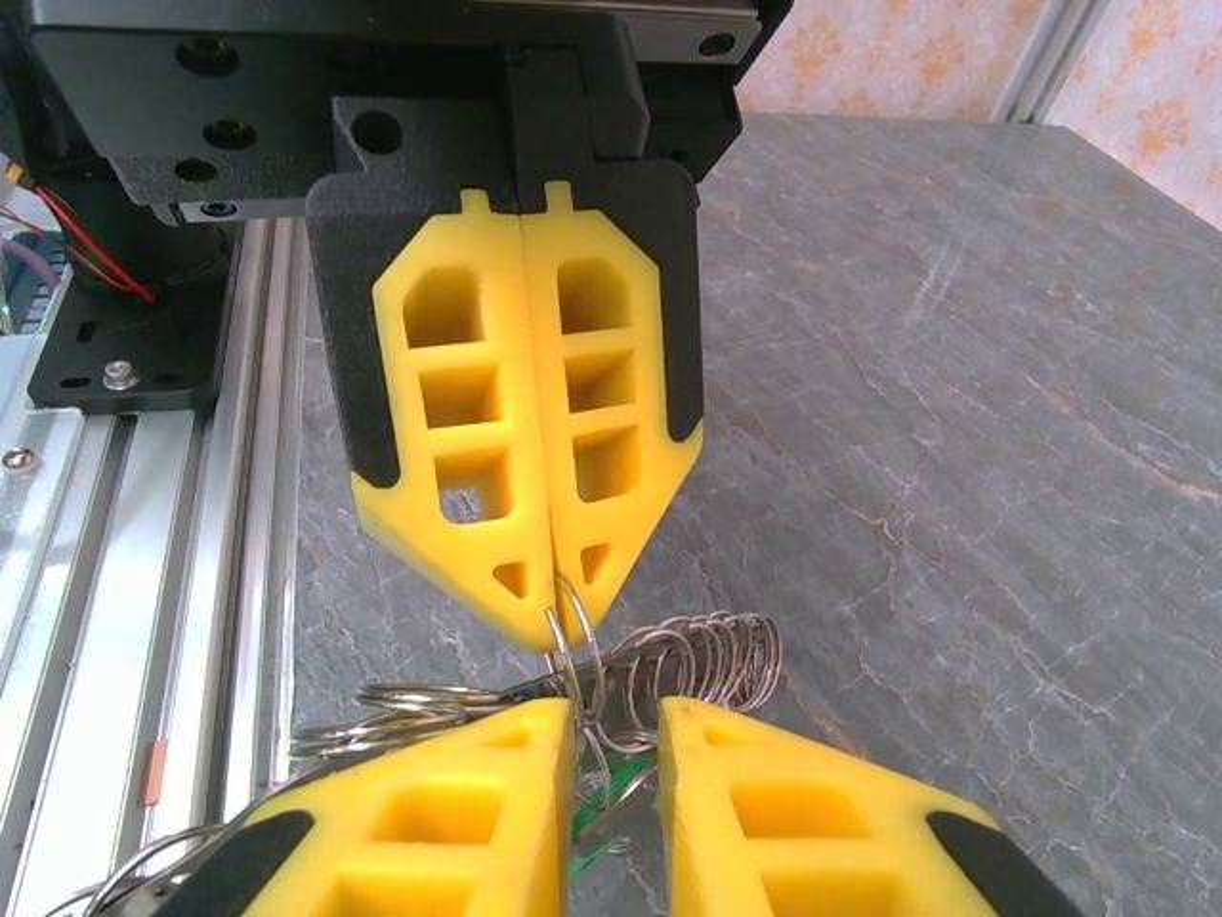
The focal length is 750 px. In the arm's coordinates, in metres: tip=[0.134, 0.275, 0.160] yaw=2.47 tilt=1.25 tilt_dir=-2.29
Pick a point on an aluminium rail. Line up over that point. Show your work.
Aluminium rail: pixel (115, 516)
Spot straight below the gripper: below the picture
Gap right in the picture ≈ -0.172 m
Gap up in the picture ≈ 0.139 m
Picture right, in the arm's axes = (cos(yaw), sin(yaw)) = (cos(2.47), sin(2.47)) = (-0.783, 0.622)
Picture up, in the arm's axes = (-sin(yaw), cos(yaw)) = (-0.622, -0.783)
Move = gap right * picture right + gap up * picture up = -0.172 * (-0.783, 0.622) + 0.139 * (-0.622, -0.783) = (0.048, -0.216) m
New position = tip + move = (0.134, 0.275) + (0.048, -0.216) = (0.182, 0.059) m
Distance to move = sqrt(0.048^2 + (-0.216)^2) = 0.221 m
Lined up already (within 0.02 m)? 0.221 >= 0.02, so no
